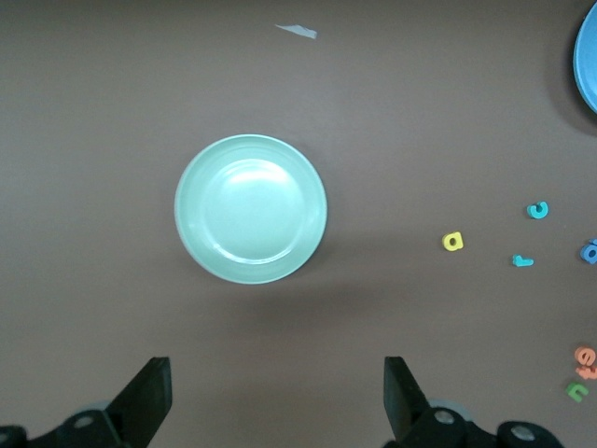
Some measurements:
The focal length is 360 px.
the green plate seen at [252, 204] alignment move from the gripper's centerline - 5.7 cm to the left, 6.5 cm up
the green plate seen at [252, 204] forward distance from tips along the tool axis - 33.7 cm
